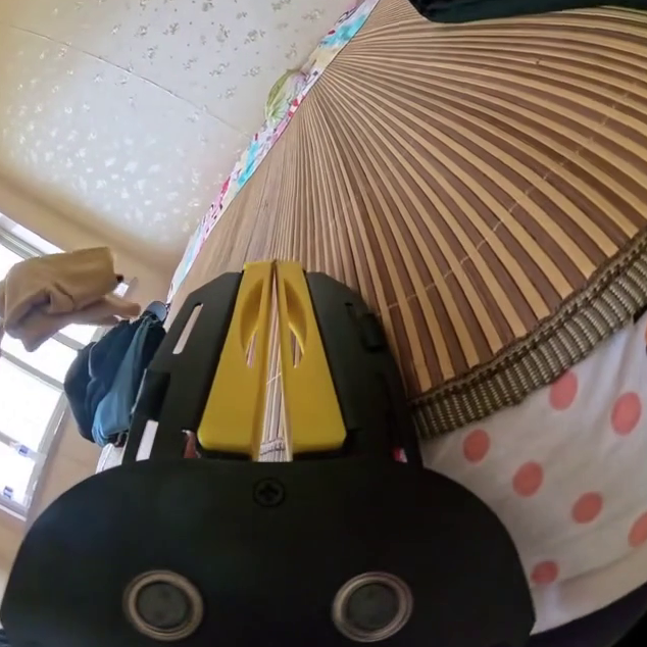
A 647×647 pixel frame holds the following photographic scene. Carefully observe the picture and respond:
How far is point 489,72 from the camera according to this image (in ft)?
0.505

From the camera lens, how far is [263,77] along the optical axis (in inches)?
53.75

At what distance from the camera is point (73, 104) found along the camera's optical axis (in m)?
1.154

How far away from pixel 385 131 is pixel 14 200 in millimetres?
3415

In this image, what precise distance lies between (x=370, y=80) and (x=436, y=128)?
280mm

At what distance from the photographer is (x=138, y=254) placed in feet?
7.771

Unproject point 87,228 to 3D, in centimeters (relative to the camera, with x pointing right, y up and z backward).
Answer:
(-228.1, 85.9, -204.5)

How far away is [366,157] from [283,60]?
1799 millimetres

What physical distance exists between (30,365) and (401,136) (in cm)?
272.0

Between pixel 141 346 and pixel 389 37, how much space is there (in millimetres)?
1080

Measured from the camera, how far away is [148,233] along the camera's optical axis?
2.195 meters

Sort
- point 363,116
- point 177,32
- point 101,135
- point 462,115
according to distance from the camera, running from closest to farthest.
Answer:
point 462,115
point 363,116
point 177,32
point 101,135

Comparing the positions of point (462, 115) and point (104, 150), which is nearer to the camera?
point (462, 115)

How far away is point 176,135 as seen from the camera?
1.565 m

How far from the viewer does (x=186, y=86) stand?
1.308m

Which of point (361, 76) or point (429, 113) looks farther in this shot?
point (361, 76)

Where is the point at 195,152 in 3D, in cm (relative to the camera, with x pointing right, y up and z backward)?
(-91.4, 124.1, -170.0)

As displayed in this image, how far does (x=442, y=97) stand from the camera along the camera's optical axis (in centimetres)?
19.7

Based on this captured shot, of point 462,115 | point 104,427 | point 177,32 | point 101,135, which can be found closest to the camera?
point 462,115

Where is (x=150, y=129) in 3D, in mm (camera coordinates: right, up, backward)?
(-1216, 1381, -1485)

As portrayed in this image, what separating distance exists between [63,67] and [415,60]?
98.87 inches

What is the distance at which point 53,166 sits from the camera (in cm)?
149.2
